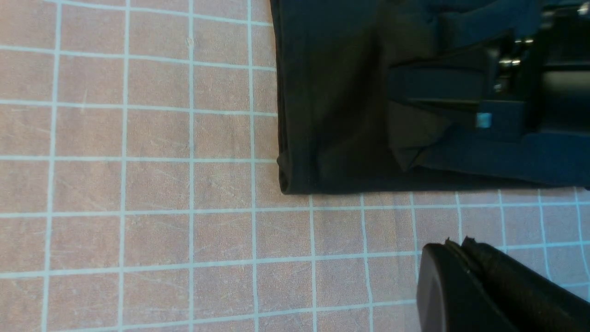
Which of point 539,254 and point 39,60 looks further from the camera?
point 539,254

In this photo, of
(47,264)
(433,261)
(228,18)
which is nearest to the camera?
(433,261)

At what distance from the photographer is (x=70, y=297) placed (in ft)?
0.934

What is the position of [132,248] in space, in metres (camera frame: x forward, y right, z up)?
(0.300, -0.118, -0.055)

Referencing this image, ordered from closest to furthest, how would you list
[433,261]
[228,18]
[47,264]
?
[433,261] → [47,264] → [228,18]

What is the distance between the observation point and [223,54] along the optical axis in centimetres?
34.1

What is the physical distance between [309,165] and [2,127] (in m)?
0.219

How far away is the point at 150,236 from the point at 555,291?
0.270 m

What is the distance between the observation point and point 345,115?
353 mm

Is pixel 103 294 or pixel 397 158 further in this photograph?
pixel 397 158

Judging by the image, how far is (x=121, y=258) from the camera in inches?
11.69

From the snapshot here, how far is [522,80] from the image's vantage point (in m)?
0.228

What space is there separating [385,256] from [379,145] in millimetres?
95

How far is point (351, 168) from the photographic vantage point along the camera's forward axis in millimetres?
344

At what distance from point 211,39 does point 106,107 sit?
0.098 meters

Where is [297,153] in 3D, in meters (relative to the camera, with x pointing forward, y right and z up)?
(0.333, 0.001, 0.014)

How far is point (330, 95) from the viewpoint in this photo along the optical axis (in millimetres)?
352

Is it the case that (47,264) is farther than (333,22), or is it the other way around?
(333,22)

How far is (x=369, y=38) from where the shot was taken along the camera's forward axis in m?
0.372

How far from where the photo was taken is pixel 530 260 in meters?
0.394

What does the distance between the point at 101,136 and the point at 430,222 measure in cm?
27.8

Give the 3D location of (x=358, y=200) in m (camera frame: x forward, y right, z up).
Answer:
(0.355, 0.052, -0.025)

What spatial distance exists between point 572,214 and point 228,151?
344 millimetres
